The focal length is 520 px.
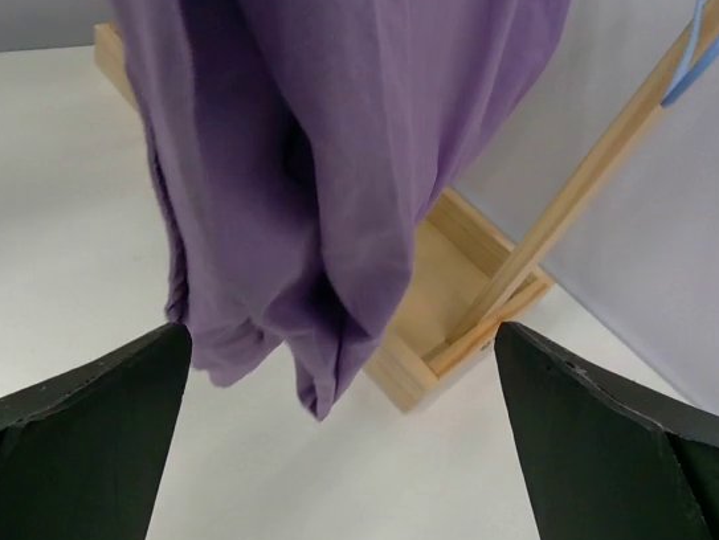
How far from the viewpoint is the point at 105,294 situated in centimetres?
44.1

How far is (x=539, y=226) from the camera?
0.404m

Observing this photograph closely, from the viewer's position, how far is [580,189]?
370mm

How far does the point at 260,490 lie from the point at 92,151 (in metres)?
0.395

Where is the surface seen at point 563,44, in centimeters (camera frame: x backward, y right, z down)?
(-58.9, 23.3, -25.8)

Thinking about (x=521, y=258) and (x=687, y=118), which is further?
(x=687, y=118)

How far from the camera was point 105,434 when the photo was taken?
0.322 feet

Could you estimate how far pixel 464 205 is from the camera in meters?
0.613

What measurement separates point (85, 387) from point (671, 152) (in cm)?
61.7

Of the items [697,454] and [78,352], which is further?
[78,352]

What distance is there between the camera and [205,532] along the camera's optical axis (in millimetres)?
349

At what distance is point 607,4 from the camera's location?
54.5 centimetres

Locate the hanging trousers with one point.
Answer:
[329,143]

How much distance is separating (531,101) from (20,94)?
59.4cm

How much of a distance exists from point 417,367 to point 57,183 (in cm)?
38.9

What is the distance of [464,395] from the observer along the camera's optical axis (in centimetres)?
49.9

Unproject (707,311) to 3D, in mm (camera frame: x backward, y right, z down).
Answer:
(-583, 393, 47)

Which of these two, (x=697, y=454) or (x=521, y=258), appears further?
(x=521, y=258)
